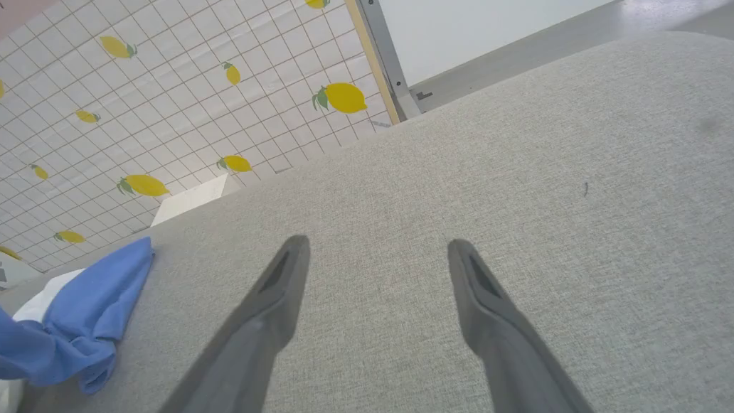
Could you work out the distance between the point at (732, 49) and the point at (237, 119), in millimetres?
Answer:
805 mm
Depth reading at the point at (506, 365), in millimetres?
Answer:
69 mm
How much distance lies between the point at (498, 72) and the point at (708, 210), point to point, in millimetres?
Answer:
893 mm
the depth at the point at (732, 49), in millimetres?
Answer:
271 mm
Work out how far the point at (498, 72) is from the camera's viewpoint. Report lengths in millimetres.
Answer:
975 mm
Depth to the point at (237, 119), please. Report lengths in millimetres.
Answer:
811 mm
